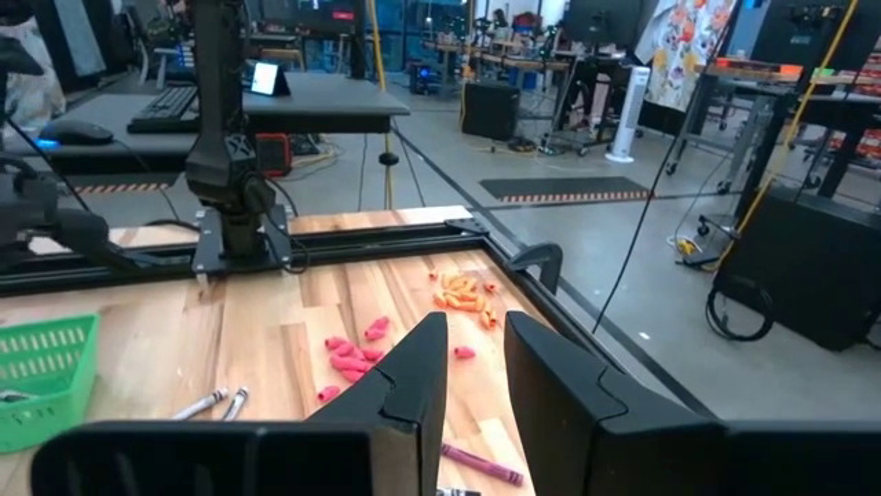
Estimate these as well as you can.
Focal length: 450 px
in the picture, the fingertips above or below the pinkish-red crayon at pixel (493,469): above
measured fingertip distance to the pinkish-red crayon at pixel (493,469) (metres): 0.31
